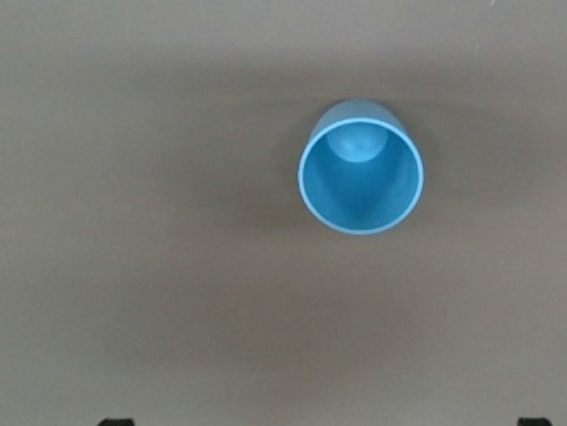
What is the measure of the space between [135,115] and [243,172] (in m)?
0.092

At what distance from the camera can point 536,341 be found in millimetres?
571

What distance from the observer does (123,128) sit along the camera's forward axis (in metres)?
0.515

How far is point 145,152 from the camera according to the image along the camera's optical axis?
0.522 m

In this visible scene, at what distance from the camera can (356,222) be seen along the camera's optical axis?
454 mm

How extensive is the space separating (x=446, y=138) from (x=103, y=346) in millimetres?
352

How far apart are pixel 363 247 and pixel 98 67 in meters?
0.250

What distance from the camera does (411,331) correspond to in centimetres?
57.6

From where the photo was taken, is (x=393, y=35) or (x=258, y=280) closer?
(x=393, y=35)

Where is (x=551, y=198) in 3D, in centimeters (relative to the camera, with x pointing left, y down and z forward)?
(-22.3, -1.2, 51.3)

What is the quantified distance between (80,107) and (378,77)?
22.7 cm

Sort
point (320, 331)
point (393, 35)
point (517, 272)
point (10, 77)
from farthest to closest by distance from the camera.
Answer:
point (320, 331) → point (517, 272) → point (10, 77) → point (393, 35)

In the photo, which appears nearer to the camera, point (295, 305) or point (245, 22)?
point (245, 22)

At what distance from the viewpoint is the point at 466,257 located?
541 mm

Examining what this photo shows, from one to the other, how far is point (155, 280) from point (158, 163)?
0.349ft

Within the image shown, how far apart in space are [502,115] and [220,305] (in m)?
0.288

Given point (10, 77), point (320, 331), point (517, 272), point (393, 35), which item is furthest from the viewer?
point (320, 331)

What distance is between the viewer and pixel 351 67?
48.1 cm

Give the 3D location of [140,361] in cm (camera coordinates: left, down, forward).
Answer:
(12.6, 13.3, 60.6)

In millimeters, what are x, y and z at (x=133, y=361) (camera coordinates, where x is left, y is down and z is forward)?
(132, 133, 606)

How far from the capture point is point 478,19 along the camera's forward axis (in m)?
0.458

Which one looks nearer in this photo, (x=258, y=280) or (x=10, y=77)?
(x=10, y=77)

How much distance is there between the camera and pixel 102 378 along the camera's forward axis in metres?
0.616
